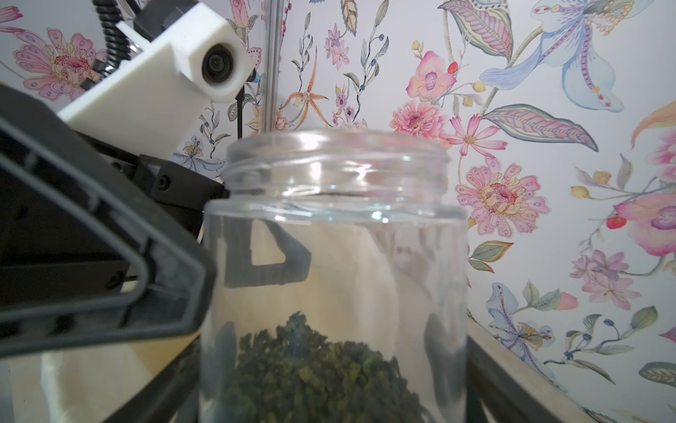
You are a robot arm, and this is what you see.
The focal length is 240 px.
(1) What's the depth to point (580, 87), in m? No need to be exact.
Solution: 0.36 m
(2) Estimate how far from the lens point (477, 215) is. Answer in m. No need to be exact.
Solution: 0.51 m
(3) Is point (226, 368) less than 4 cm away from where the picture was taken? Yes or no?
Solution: No
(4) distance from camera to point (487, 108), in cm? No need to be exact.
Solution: 45 cm
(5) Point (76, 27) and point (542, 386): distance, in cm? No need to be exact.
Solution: 117 cm
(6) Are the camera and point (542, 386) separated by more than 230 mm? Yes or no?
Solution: Yes
